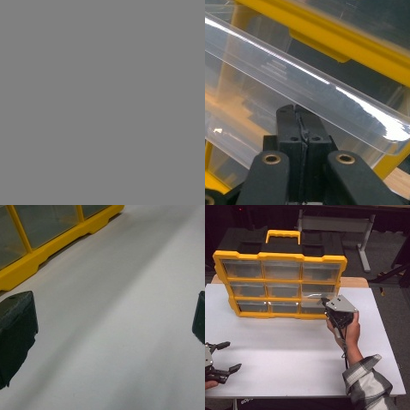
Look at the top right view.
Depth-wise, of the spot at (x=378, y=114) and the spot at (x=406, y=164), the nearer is the spot at (x=378, y=114).
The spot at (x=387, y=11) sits 11.2 cm from the camera.
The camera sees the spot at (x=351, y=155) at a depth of 7.7 cm.
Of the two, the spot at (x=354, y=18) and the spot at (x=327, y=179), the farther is the spot at (x=354, y=18).
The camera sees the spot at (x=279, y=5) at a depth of 12.8 cm.
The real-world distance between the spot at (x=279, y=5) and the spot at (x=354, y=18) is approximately 4.3 cm.
